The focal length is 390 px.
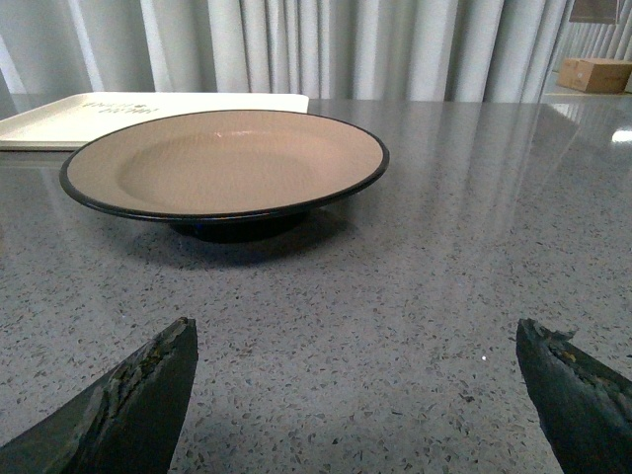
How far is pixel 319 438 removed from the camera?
0.471 ft

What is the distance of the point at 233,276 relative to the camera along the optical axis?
9.10 inches

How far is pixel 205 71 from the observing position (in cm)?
71.0

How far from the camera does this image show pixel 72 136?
1.556 ft

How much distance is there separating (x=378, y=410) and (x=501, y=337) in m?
0.08

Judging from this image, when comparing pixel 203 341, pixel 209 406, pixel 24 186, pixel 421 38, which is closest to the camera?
pixel 209 406

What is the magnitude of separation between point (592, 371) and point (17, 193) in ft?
1.36

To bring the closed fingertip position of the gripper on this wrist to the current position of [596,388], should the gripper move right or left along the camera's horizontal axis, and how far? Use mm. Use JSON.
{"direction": "right", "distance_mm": 46}

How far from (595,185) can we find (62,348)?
0.43m

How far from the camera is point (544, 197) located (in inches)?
13.11

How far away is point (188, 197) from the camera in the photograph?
0.28m

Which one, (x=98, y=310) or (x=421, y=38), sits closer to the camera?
(x=98, y=310)

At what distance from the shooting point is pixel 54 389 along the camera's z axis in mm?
162

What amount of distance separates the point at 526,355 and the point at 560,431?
1.8 centimetres

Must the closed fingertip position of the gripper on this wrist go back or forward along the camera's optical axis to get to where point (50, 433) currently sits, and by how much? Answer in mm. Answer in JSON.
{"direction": "back", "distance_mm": 38}

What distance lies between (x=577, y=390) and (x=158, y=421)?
86 mm

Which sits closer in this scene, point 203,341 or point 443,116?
point 203,341

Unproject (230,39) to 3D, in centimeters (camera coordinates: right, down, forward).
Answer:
(-14.3, -33.7, 65.3)

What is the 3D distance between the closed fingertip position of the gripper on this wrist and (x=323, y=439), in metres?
0.07

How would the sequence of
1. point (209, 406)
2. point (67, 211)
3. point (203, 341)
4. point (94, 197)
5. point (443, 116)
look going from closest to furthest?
point (209, 406) < point (203, 341) < point (94, 197) < point (67, 211) < point (443, 116)

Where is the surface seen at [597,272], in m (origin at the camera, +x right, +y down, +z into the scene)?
(0.172, 0.019, 0.238)

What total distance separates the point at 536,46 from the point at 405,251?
584 mm

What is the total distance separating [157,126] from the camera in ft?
1.10

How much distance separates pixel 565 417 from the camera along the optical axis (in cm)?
8.2

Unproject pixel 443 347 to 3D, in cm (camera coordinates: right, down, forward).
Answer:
(6.0, 4.9, 18.3)

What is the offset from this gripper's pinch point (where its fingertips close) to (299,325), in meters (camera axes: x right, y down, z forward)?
(-0.016, 0.019, 0.095)

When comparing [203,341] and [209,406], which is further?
[203,341]
